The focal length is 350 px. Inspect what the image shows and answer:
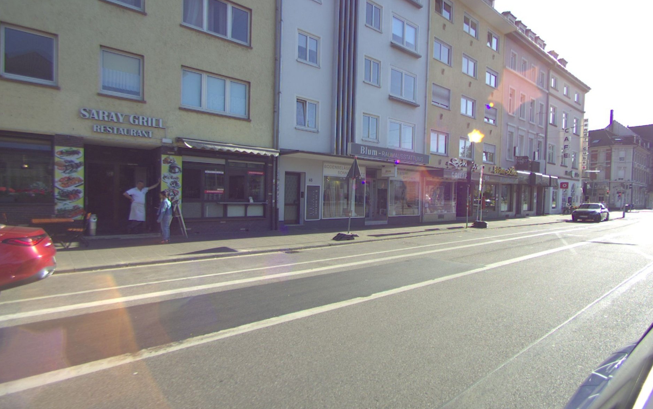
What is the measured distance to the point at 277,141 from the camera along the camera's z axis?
14.2 m

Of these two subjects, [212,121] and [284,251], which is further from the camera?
[212,121]

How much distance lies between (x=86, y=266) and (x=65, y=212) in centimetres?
361

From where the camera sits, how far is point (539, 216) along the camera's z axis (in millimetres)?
28606

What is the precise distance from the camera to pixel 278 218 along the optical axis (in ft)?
46.8

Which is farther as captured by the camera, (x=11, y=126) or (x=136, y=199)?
(x=136, y=199)

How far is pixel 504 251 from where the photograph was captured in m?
10.4

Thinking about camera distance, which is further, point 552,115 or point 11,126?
point 552,115

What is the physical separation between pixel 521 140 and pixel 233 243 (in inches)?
1128

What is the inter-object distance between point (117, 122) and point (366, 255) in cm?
844

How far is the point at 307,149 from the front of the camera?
15.2m

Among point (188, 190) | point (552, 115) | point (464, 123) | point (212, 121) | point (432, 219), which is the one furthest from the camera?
point (552, 115)

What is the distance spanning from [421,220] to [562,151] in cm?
2577

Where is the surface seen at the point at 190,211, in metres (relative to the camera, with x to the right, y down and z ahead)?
(-4.77, 0.23, 12.17)

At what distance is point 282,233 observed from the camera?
13.2 m

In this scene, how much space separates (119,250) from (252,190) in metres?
6.34

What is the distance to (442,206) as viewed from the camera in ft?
87.2

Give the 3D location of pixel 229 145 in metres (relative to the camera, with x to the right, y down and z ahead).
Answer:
(-3.43, -2.02, 12.18)

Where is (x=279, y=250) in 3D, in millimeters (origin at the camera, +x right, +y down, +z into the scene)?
(-1385, 1318, 10264)

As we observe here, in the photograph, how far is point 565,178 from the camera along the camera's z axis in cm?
3764

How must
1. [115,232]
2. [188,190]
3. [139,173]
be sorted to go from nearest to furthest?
[115,232] < [139,173] < [188,190]

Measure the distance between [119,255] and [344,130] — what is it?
10.8 metres

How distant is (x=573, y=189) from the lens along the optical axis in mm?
39362
